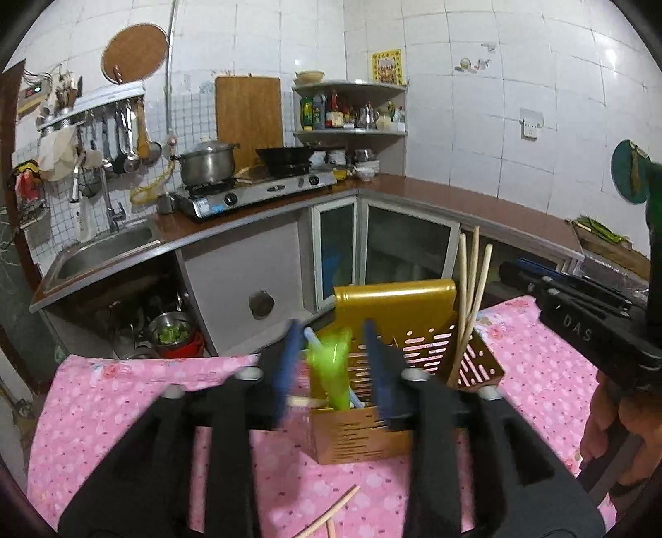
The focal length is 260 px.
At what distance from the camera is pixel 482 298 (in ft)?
3.377

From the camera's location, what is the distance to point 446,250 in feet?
3.441

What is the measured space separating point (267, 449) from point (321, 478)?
6.5 centimetres

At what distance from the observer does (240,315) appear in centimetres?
109.5

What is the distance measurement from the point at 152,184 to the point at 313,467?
1.314 m

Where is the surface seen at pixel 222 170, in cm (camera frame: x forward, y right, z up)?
(93.1, -44.2, 38.2)

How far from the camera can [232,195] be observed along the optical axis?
0.892m

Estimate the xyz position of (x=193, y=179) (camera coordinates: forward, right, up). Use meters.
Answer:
(0.889, -0.557, 0.340)

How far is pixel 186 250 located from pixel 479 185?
1567 millimetres

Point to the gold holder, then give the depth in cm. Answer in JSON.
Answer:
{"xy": [364, 431], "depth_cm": 16.2}

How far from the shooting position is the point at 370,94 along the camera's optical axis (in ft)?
4.747

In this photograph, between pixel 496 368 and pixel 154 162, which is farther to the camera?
pixel 154 162

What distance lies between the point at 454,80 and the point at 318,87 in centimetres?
86.0

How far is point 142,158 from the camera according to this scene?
34.28 inches

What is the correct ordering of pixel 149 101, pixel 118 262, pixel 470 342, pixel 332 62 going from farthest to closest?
pixel 332 62, pixel 149 101, pixel 118 262, pixel 470 342

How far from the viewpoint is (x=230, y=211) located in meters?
0.945

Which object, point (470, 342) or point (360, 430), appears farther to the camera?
point (470, 342)

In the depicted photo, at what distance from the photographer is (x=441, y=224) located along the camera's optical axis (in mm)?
1017
